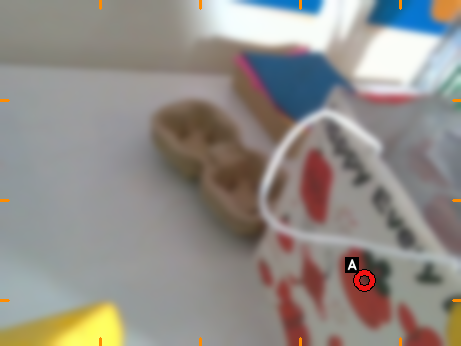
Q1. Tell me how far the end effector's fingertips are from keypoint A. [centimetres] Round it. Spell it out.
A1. fifteen centimetres

